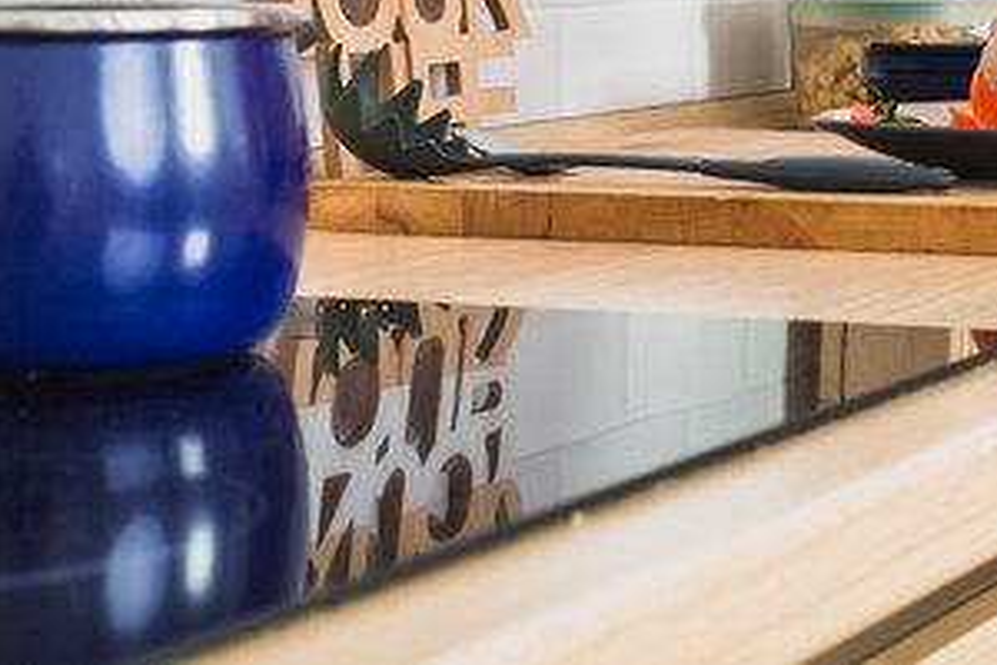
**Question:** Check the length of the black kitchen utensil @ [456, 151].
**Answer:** 29 centimeters

